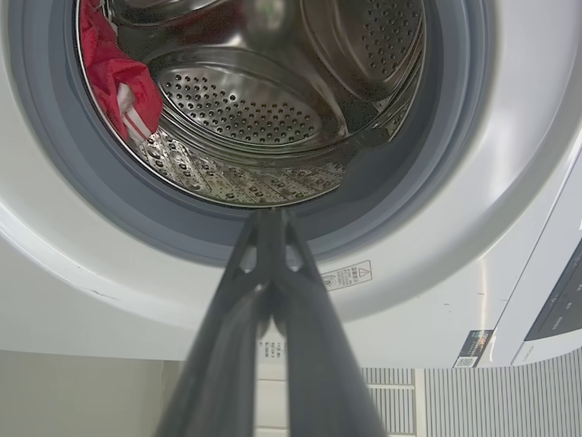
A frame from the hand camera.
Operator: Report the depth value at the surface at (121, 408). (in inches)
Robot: roughly 47.0 in
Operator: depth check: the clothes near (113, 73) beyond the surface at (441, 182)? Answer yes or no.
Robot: yes
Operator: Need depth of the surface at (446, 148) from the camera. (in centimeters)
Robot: roughly 31.3 cm
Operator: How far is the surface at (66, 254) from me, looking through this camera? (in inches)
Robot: roughly 15.0 in
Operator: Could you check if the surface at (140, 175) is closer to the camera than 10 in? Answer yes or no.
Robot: no
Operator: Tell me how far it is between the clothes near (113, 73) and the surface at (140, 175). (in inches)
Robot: roughly 4.7 in
